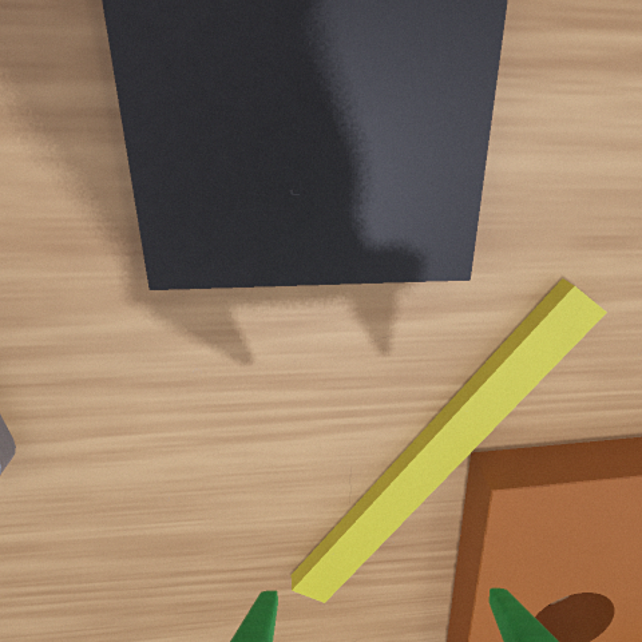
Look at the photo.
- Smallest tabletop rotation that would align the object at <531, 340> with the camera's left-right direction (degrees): 54
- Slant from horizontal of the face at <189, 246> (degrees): 0
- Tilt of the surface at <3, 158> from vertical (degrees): 90
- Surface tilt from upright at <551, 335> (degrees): 90
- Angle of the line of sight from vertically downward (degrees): 25
